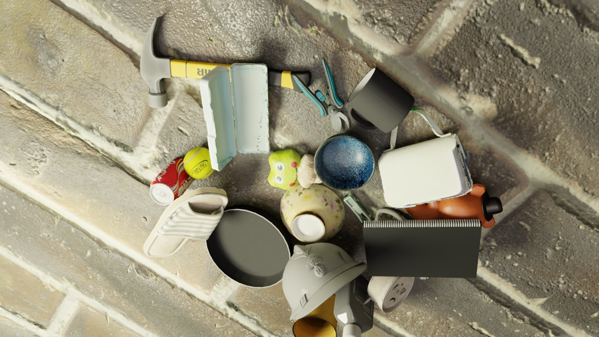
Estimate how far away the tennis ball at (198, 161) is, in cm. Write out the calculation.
Opposite edges: (198, 147), (198, 179)
Real span ~ 6.6 cm
Apparent span = 179 - 147 = 32 px
Focal length ~ 430 px
Distance from the camera = focal length * real span / apparent span = 430 * 6.6 / 32 = 88.7 cm
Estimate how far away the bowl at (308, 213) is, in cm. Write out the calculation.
Opposite edges: (280, 213), (345, 213)
Real span ~ 13.5 cm
Apparent span = 345 - 280 = 65 px
Distance from the camera = focal length * real span / apparent span = 430 * 13.5 / 65 = 89.3 cm
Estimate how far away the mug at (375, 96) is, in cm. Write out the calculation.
Opposite edges: (356, 85), (401, 121)
Real span ~ 10.2 cm
Apparent span = sqrt((401 - 356)**2 + (121 - 85)**2) = 58 px
Distance from the camera = focal length * real span / apparent span = 430 * 10.2 / 58 = 75.6 cm
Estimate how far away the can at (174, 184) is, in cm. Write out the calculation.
Opposite edges: (150, 196), (183, 164)
Real span ~ 9.6 cm
Apparent span = sqrt((183 - 150)**2 + (196 - 164)**2) = 46 px
Distance from the camera = focal length * real span / apparent span = 430 * 9.6 / 46 = 89.7 cm
